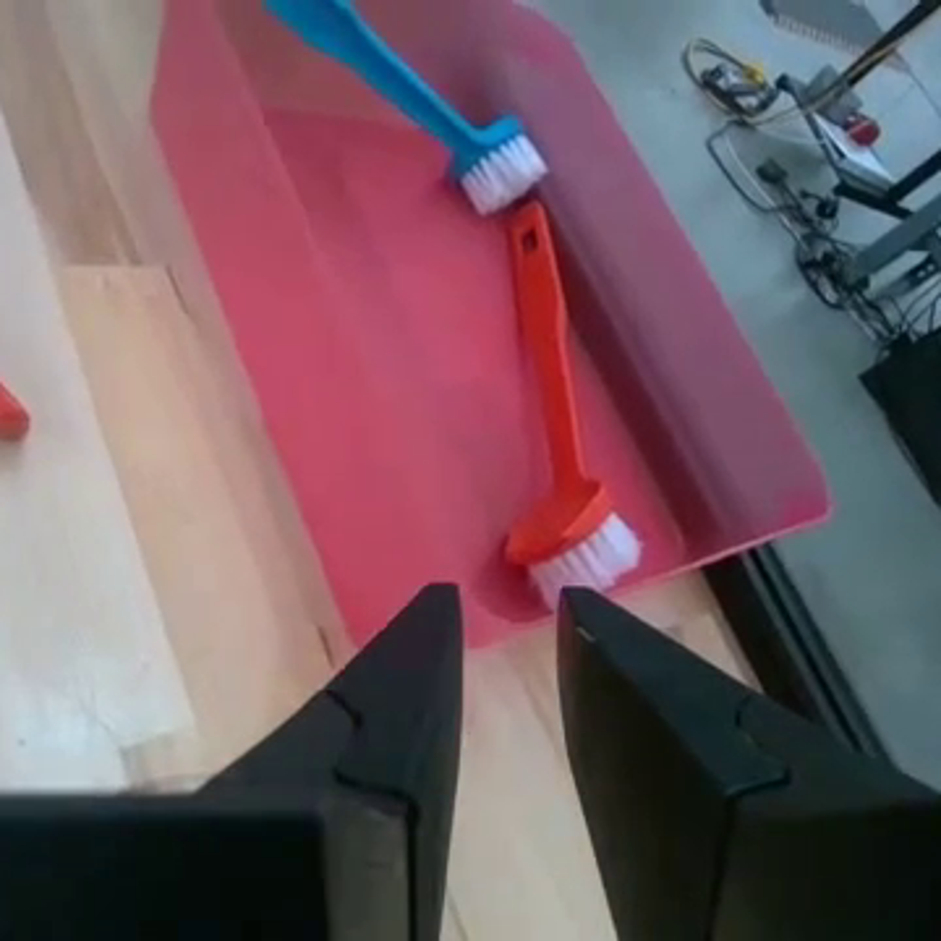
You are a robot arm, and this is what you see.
**Which side should the gripper move toward to increase its distance from the red brush at pixel (555, 393)?
[A] right [B] left**
B

**Could you check if the red brush at pixel (555, 393) is to the left or right of the red bin at pixel (375, 448) in this image?
[A] left [B] right**
B

**Seen from the wrist camera, is moving the red brush at pixel (555, 393) toward the blue brush at pixel (406, 95) a move to the right or to the left?
[A] right [B] left**
B

**As the frame is displayed, does the blue brush at pixel (406, 95) sit down or up from the red bin at pixel (375, 448)?
[A] up [B] down**
A

**The red bin at pixel (375, 448) stays put while the red brush at pixel (555, 393) is moved to it. Is that move closer to the camera or farther from the camera?
[A] farther [B] closer**
B

**Toward the blue brush at pixel (406, 95): does the red bin at pixel (375, 448) go closer to the camera or farther from the camera?
[A] closer [B] farther**
B

**With respect to the blue brush at pixel (406, 95), does the red brush at pixel (555, 393) appear down or up in the frame?
[A] up [B] down**
B

